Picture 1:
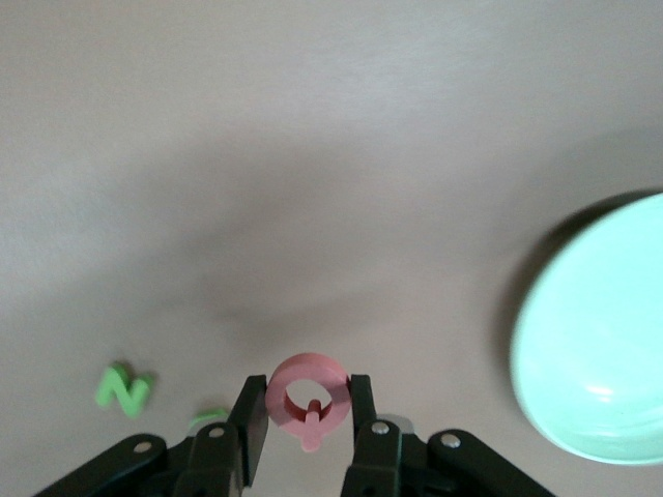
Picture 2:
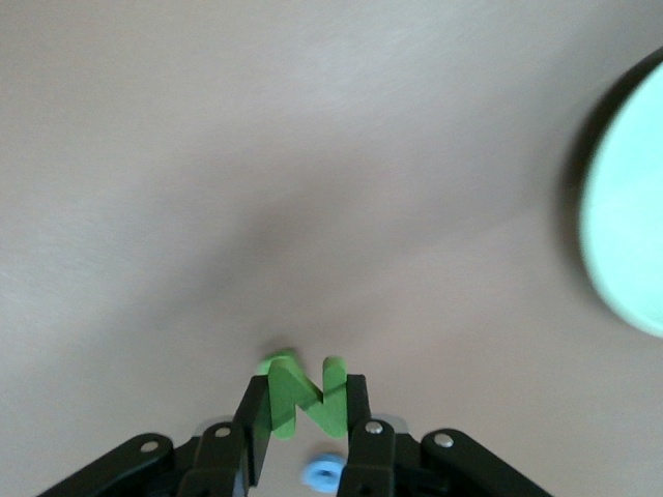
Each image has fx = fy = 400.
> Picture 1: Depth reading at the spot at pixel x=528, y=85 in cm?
Looks like 23 cm.
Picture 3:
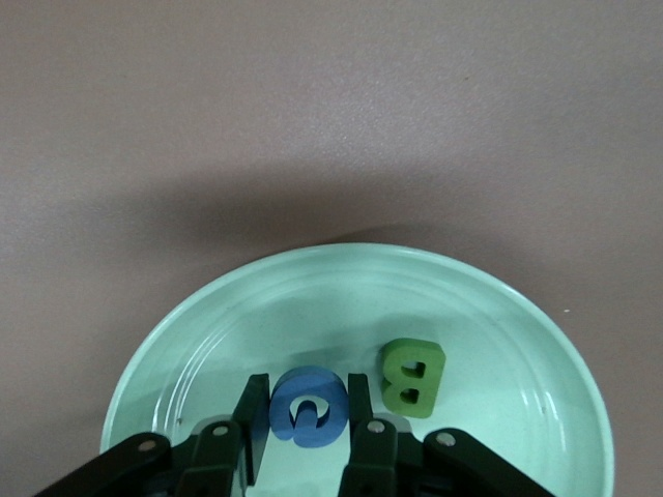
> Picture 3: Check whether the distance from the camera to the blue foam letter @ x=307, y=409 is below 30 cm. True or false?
true
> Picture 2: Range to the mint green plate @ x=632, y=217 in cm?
Depth: 26 cm.
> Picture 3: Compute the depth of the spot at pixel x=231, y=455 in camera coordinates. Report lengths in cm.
About 10 cm.
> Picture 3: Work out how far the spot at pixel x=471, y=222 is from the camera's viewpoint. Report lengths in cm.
I'd say 16 cm.
